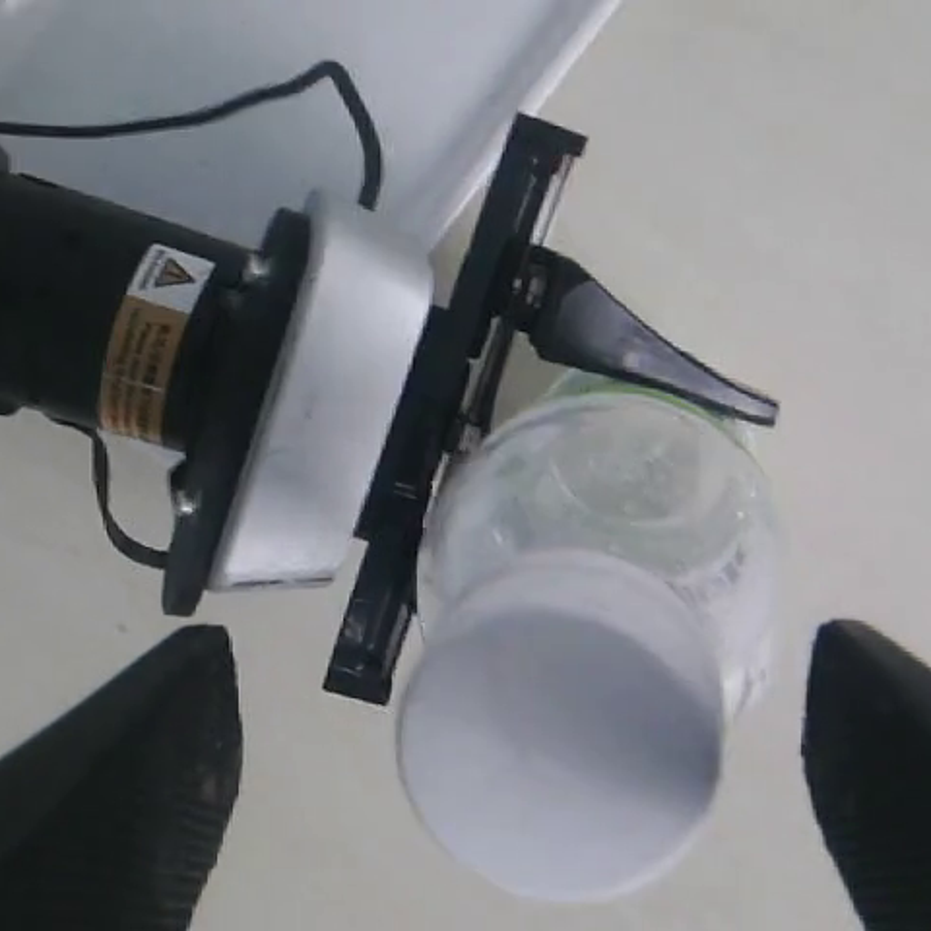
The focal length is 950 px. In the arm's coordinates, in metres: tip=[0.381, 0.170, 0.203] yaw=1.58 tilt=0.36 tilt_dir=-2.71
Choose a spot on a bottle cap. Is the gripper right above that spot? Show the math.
Bottle cap: pixel (559, 747)
Going straight down, the gripper lands at: (527, 695)
Offset right in the image ≈ 0.005 m
Offset up in the image ≈ -0.004 m
Image right, in the arm's axes = (cos(yaw), sin(yaw)) = (cos(1.58), sin(1.58)) = (-0.009, 1.000)
Image up, in the arm's axes = (-sin(yaw), cos(yaw)) = (-1.000, -0.009)
Move = offset right · image right + offset up · image up = 0.005 · (-0.009, 1.000) + (-0.004) · (-1.000, -0.009) = (0.004, 0.005) m
Goal = tip + move = (0.381, 0.170) + (0.004, 0.005) = (0.385, 0.175) m
Distance to move = √(0.004² + 0.005²) = 0.006 m
Lined up (within 0.02 m)? 0.006 < 0.02, so yes
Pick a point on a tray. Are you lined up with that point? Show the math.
Tray: pixel (286, 57)
Going straight down, the gripper lands at: (527, 695)
Offset right in the image ≈ -0.123 m
Offset up in the image ≈ 0.163 m
Image right, in the arm's axes = (cos(yaw), sin(yaw)) = (cos(1.58), sin(1.58)) = (-0.009, 1.000)
Image up, in the arm's axes = (-sin(yaw), cos(yaw)) = (-1.000, -0.009)
Move = offset right · image right + offset up · image up = -0.123 · (-0.009, 1.000) + 0.163 · (-1.000, -0.009) = (-0.162, -0.124) m
Goal = tip + move = (0.381, 0.170) + (-0.162, -0.124) = (0.219, 0.046) m
Distance to move = √((-0.162)² + (-0.124)²) = 0.204 m
Lined up (within 0.02 m)? 0.204 ≥ 0.02, so no
